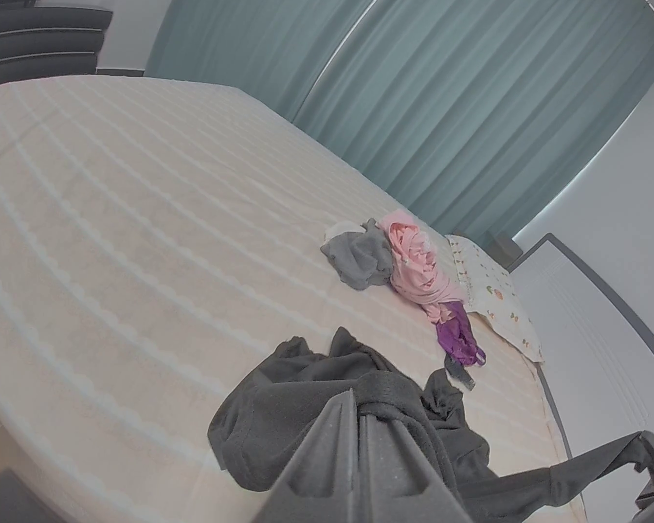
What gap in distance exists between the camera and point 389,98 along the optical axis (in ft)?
4.435

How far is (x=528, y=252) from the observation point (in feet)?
3.943

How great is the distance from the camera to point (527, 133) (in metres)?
1.168

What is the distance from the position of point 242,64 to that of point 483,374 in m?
2.194

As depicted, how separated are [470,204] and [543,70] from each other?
101.1cm

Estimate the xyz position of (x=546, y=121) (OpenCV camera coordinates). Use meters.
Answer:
(1.322, -0.893, 1.087)

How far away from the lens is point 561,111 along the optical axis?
3.326 feet

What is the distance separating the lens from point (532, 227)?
4.383 ft

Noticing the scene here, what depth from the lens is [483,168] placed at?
137.0 centimetres

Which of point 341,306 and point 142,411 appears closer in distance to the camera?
point 142,411

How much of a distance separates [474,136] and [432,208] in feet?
1.783

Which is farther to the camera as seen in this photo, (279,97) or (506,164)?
(279,97)

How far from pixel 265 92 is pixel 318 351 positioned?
1.803 meters

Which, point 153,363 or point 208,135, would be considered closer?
point 153,363

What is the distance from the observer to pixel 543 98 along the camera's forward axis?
1.030m

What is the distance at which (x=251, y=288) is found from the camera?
1.273 ft

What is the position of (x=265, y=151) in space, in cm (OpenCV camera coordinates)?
(-21.2, -36.7, 80.8)

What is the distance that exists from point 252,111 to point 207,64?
1093mm

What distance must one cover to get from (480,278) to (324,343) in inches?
30.74

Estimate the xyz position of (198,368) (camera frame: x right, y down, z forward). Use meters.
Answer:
(-0.151, 0.121, 0.264)

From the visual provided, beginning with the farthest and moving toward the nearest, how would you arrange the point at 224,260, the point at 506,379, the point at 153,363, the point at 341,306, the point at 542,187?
the point at 542,187
the point at 506,379
the point at 341,306
the point at 224,260
the point at 153,363

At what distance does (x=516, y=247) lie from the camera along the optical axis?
1358 millimetres

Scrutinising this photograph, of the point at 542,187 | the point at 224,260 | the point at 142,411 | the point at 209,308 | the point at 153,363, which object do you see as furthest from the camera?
the point at 542,187
